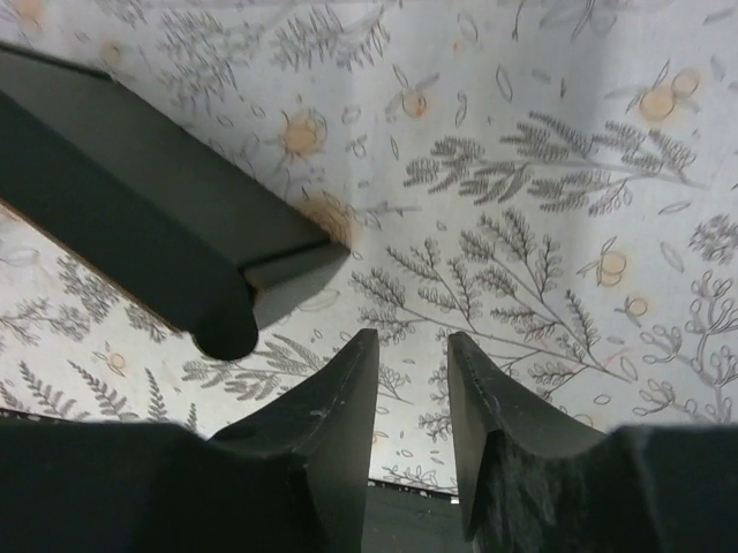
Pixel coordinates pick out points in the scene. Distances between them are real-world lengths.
Quick check: how far is point (660, 287) from point (718, 241)? 27 mm
Taking point (459, 278) as the reference, how far behind it is point (19, 244) in depth? 52 mm
Point (171, 227) — depth? 134 mm
For this photo, is point (475, 379) or point (660, 287) closer to the camera? Point (475, 379)
If I drew a straight line from point (475, 379) to point (19, 244), how long would it be? 246 mm
Camera distance of point (716, 172)? 170 mm
Estimate the camera's range to point (718, 241). 174 mm
